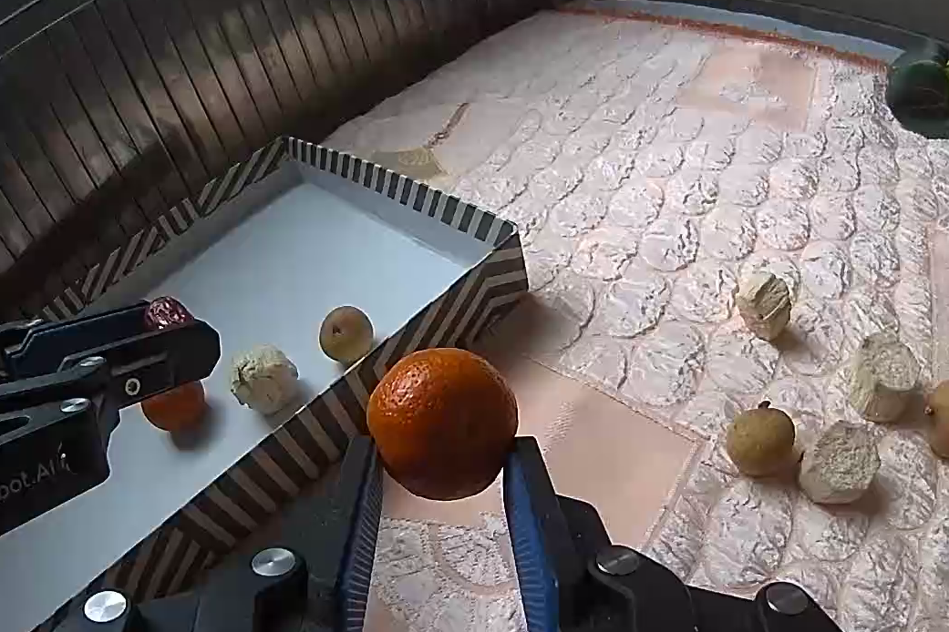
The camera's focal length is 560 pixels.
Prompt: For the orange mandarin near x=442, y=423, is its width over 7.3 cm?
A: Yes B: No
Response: B

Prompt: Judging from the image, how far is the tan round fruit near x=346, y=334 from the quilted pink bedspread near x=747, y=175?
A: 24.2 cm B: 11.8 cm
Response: A

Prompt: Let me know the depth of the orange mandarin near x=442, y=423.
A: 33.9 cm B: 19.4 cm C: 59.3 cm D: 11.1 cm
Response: D

